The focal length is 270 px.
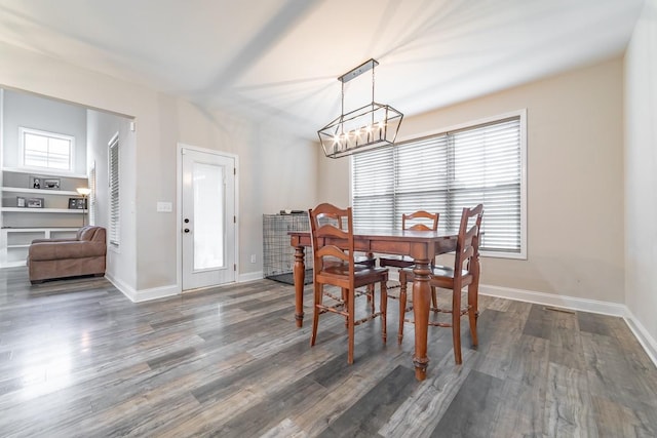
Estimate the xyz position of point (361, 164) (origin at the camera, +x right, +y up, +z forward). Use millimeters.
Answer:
(597, 974, 4891)

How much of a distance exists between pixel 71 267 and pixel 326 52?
5.05 meters

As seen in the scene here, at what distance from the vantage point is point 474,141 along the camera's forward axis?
3594 millimetres

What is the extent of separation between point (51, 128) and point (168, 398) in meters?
8.10

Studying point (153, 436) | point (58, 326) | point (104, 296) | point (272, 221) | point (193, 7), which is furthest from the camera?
point (272, 221)

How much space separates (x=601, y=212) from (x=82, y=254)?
22.9ft

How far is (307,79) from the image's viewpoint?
10.1ft

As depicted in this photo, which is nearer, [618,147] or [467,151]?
[618,147]

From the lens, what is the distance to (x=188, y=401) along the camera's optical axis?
56.2 inches

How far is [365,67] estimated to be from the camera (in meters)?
2.81

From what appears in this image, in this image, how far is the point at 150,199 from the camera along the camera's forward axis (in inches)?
133

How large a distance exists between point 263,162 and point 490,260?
3.62 meters

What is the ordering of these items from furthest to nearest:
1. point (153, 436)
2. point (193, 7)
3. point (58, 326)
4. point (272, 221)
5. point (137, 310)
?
point (272, 221), point (137, 310), point (58, 326), point (193, 7), point (153, 436)

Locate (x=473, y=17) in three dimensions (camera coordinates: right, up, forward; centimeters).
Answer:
(114, 157, 214)

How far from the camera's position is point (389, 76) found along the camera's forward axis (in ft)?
9.93

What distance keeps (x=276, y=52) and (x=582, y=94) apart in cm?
315

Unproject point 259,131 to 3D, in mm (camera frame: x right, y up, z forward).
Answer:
(-1139, 1434, 4492)

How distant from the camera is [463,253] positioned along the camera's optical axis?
1842mm

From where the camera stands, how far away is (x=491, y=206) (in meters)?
3.47

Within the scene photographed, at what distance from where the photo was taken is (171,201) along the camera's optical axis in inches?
140

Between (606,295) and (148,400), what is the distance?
3.93 metres

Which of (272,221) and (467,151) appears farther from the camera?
(272,221)

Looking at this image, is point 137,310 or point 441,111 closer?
point 137,310
